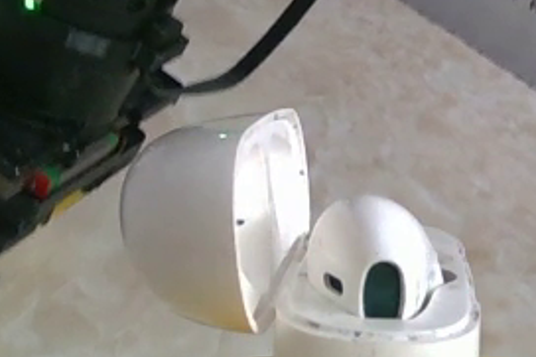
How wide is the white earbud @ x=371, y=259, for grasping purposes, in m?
approx. 0.013 m

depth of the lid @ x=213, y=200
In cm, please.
approx. 7.2 cm

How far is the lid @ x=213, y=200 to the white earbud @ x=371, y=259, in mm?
approx. 16 mm

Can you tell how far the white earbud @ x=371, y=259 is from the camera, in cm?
approx. 7.1 cm

